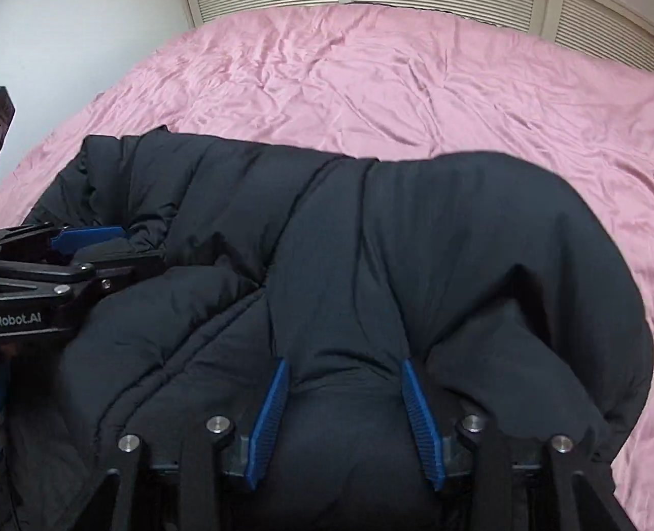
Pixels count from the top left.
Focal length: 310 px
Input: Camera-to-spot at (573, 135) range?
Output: Along the camera's viewing axis, the spot at (573, 135) is 0.330 m out.
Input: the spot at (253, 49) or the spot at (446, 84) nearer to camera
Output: Between the spot at (253, 49) and the spot at (446, 84), the one closer to the camera is the spot at (446, 84).
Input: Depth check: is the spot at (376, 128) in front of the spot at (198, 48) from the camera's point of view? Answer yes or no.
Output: yes
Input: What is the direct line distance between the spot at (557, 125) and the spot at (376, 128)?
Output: The actual distance between the spot at (557, 125) and the spot at (376, 128) is close to 0.292 m.
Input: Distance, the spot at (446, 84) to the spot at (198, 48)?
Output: The distance of the spot at (446, 84) from the spot at (198, 48) is about 0.681 m.
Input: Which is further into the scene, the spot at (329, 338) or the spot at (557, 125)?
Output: Given the spot at (329, 338) and the spot at (557, 125), the farther one from the lens is the spot at (557, 125).
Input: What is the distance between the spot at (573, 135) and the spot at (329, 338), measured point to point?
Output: Straight-line distance, the spot at (573, 135) to the spot at (329, 338): 0.482 m.
